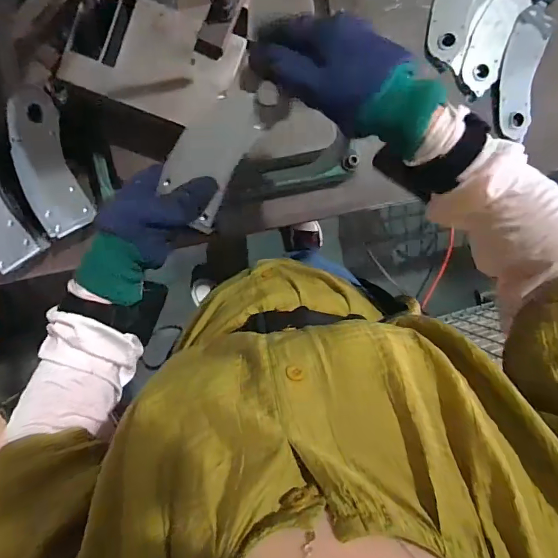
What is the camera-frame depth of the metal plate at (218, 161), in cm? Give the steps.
Opposite edges: (256, 103), (190, 226)
True size across the view ≈ 13.1 cm
Size in pixels = √((256 - 190)² + (226 - 103)²) = 140 px
Focal length ≈ 420 px
Distance from the camera = focal length × true size / size in pixels = 420 × 13.1 / 140 = 39.3 cm
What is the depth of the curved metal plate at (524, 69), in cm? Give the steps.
Opposite edges: (538, 0), (505, 138)
True size across the view ≈ 21.9 cm
Size in pixels = √((538 - 505)² + (138 - 0)²) = 142 px
Distance from the camera = focal length × true size / size in pixels = 420 × 21.9 / 142 = 64.8 cm
